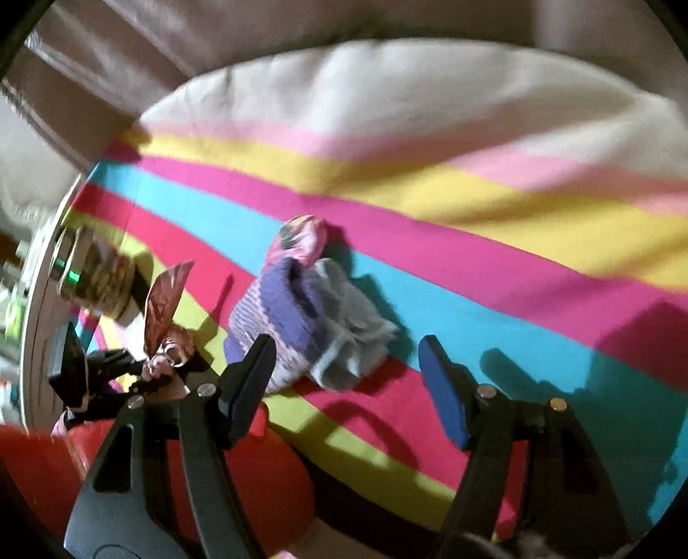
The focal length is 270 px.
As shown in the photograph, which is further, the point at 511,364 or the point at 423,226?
the point at 423,226

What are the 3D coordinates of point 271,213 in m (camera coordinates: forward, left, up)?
(0.267, 0.080, 0.060)

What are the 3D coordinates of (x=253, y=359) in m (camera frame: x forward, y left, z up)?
(0.095, 0.037, -0.035)

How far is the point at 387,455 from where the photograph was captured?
156 mm

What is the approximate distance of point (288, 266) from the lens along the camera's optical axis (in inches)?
6.71

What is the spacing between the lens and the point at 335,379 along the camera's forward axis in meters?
0.16

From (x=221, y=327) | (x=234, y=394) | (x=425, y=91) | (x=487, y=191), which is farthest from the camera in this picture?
(x=221, y=327)

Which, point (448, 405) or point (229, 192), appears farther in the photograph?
point (229, 192)

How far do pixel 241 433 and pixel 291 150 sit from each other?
19.0 centimetres

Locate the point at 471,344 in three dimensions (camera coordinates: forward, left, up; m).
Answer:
(0.154, -0.079, -0.048)

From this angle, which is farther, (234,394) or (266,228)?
(266,228)

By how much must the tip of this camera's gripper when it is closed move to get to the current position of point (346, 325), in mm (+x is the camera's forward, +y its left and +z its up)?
(39, 2, 1)

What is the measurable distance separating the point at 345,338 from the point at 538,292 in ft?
0.39

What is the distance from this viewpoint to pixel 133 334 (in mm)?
307

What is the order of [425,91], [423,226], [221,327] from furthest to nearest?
[221,327] → [423,226] → [425,91]

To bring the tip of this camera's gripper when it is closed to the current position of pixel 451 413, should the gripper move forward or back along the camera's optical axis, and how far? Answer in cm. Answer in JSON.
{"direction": "back", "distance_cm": 5.5}

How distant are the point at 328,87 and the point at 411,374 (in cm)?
19.3

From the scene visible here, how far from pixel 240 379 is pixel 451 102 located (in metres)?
0.14

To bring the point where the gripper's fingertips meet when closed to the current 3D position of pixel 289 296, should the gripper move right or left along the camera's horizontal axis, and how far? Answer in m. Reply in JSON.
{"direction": "left", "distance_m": 0.036}

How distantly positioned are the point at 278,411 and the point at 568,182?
0.25 m

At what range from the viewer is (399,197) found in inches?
6.91

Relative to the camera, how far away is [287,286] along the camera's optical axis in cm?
16.1

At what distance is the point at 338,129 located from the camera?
5.76 inches

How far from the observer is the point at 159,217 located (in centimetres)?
37.3

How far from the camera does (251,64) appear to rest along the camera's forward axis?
0.13 meters

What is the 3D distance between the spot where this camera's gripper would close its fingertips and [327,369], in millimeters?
37

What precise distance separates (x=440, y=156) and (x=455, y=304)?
96mm
